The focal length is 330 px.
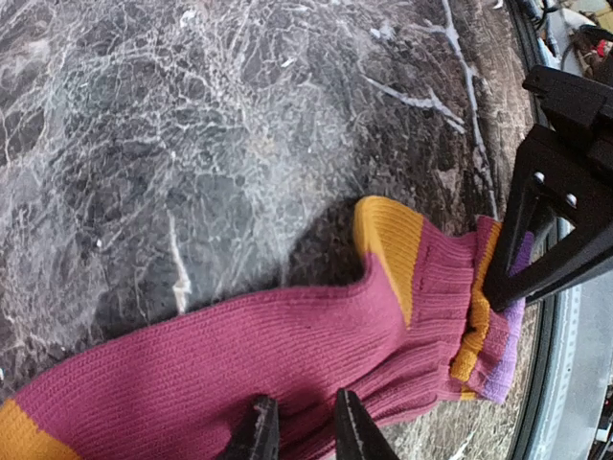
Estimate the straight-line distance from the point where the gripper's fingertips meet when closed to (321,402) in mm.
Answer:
7

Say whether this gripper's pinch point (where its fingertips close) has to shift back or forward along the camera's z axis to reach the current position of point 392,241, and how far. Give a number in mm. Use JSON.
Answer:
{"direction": "forward", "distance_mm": 25}

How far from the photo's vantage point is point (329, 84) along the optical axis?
11.8cm

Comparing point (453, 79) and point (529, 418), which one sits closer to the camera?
point (453, 79)

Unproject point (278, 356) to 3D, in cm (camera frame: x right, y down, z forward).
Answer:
(-0.6, 3.7, 9.2)

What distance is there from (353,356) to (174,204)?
0.240 ft

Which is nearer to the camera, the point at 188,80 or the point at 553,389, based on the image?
the point at 188,80

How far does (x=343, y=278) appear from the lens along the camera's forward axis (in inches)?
4.48

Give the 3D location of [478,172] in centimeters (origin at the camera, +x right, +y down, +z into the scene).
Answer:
(9.9, -3.3, 16.2)

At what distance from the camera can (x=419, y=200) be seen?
0.135m

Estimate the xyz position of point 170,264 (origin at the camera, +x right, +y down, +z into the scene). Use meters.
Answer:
(-0.036, 0.009, 0.087)

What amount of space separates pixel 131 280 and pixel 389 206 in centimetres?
9.0

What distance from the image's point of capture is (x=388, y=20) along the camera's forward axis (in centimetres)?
14.0

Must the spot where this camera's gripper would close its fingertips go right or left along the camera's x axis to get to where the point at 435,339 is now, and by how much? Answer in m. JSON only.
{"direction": "right", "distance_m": 0.054}

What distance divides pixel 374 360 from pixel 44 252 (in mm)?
109

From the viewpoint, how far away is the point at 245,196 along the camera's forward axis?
9.9 cm

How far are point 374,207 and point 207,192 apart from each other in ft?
0.188

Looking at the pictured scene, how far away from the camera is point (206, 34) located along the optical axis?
0.315 ft

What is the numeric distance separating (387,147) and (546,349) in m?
0.224

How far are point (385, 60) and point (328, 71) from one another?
3.7 centimetres

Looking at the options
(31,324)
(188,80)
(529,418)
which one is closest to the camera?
(31,324)

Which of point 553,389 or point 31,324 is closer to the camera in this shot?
point 31,324

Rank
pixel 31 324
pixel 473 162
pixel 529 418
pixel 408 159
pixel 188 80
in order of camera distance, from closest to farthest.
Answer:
pixel 31 324 < pixel 188 80 < pixel 408 159 < pixel 473 162 < pixel 529 418

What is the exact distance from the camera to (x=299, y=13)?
11.5cm

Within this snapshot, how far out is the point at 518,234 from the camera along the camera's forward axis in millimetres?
130

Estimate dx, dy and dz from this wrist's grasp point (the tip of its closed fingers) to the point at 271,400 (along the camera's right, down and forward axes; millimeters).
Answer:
(-10, -6, -8)

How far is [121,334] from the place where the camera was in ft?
0.259
